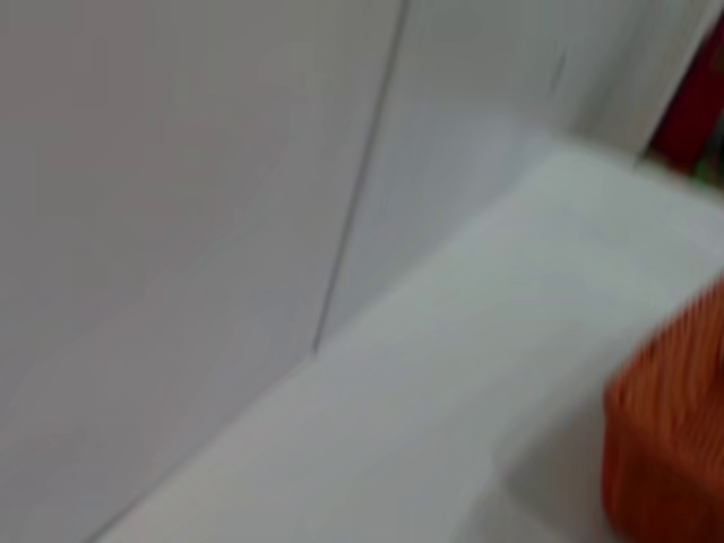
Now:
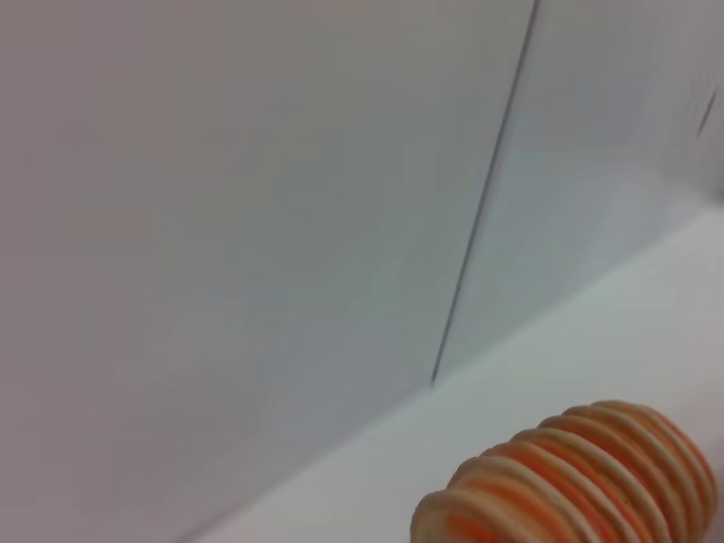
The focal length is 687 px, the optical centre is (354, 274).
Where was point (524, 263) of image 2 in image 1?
[401, 216]
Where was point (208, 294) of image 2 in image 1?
[79, 333]
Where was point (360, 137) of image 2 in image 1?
[233, 141]
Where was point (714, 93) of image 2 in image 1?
[575, 21]
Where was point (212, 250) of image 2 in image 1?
[78, 291]
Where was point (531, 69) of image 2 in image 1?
[405, 36]
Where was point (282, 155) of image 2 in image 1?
[149, 180]
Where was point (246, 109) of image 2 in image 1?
[103, 143]
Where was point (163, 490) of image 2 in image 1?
[51, 520]
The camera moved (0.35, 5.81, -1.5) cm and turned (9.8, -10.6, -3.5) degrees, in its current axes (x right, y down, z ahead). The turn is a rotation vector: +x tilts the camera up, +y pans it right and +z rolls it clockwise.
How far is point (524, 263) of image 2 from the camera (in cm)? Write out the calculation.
In image 1: (401, 216)
Lens distortion: small
Without the rotation = (401, 216) rotated by (-9.8, 10.6, 3.5) degrees = (532, 341)
Disparity in y = 341 - 263 = 78 px
Pixels from centre = 341 - 274 = 67 px
Depth = (focal length · move down - pixels from centre · move ahead) / disparity = (687 · 5.81 - 67 · (-1.5)) / 78 = (3991.47 - (-100.5)) / 78 = 4091.97 / 78 = 52.5 cm
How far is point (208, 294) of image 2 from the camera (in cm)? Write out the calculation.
In image 1: (79, 333)
Lens distortion: small
Without the rotation = (79, 333) rotated by (-9.8, 10.6, 3.5) degrees = (206, 435)
Disparity in y = 435 - 294 = 141 px
Pixels from centre = 435 - 274 = 161 px
Depth = (focal length · move down - pixels from centre · move ahead) / disparity = (687 · 5.81 - 161 · (-1.5)) / 141 = (3991.47 - (-241.5)) / 141 = 4232.97 / 141 = 30.0 cm
